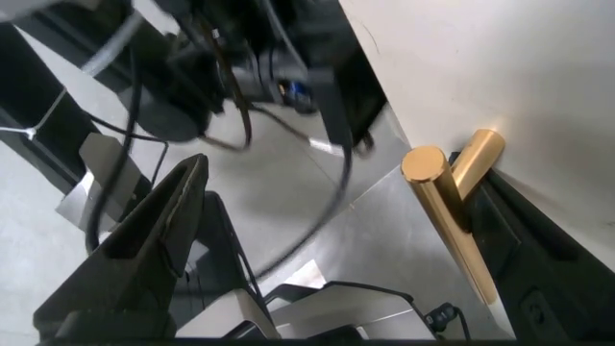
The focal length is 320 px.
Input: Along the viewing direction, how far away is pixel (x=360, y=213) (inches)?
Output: The depth is 34.2in.
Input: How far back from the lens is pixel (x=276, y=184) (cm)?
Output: Estimated at 78.3cm.
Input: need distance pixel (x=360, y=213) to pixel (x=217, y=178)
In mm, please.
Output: 395mm
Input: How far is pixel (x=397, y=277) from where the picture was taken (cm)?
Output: Approximately 72.6cm.
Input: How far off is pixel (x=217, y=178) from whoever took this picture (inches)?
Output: Around 28.6in.
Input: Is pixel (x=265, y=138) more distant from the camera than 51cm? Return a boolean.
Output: true
